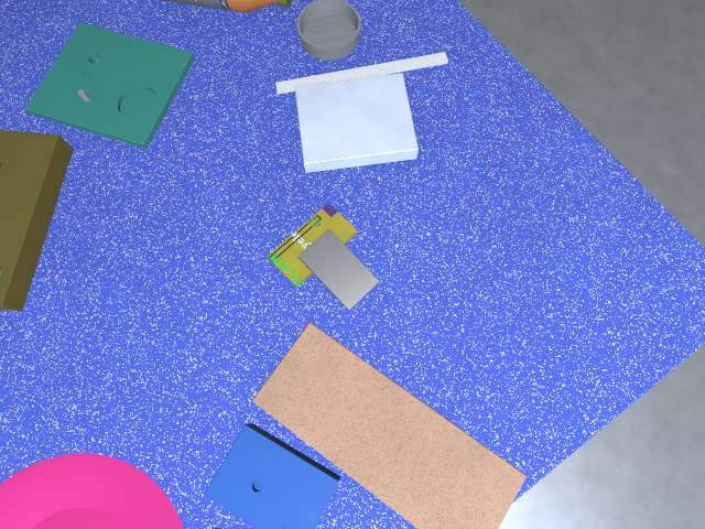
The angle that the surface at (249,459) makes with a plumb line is 90 degrees.
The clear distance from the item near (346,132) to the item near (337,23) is 4.4 cm.
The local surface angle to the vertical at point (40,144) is 90 degrees.
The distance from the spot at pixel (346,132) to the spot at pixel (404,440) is 32.5 cm.
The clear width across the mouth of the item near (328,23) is 7.0 cm.
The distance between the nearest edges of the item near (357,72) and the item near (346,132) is 0.9 cm.
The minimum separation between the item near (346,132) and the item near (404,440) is 18.9 cm.
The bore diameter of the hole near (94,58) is 1.4 cm.
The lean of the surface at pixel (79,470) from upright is 76 degrees.
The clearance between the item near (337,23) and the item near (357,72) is 1.9 cm.
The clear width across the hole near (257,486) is 0.9 cm.
